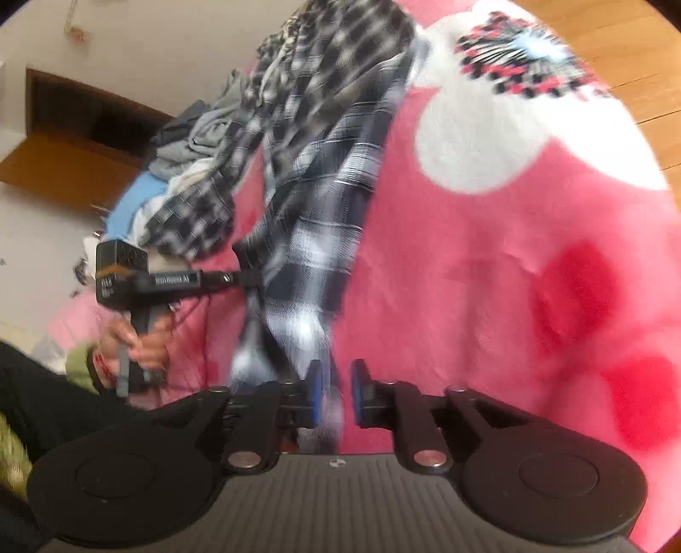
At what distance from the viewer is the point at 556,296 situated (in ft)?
0.377

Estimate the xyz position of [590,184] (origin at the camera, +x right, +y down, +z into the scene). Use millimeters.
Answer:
(116, -51, 107)

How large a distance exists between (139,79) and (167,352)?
2201mm

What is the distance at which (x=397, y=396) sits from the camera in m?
0.088

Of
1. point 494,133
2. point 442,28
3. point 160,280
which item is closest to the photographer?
point 494,133

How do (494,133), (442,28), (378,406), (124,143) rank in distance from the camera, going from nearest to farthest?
(378,406)
(494,133)
(442,28)
(124,143)

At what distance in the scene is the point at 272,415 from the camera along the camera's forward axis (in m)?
0.075

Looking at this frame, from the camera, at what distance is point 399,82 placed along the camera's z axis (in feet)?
0.708

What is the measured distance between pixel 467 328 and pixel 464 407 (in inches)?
3.23

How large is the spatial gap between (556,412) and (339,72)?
14.20 inches

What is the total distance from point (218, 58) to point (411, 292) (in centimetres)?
200.4

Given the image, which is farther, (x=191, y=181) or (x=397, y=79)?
(x=191, y=181)

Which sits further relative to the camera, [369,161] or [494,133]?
[369,161]

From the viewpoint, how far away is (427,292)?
0.172m

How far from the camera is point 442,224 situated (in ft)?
0.556

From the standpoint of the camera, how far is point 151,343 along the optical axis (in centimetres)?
30.5

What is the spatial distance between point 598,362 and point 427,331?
3.65 inches

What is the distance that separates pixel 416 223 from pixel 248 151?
381mm

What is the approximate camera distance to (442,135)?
176mm

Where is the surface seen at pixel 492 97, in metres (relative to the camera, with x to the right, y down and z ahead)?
(0.092, -0.118, 0.149)

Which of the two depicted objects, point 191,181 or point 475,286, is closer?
point 475,286

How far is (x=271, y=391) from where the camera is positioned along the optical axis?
3.49 inches

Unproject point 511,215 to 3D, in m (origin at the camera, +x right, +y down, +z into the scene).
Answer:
(0.084, -0.039, 0.137)
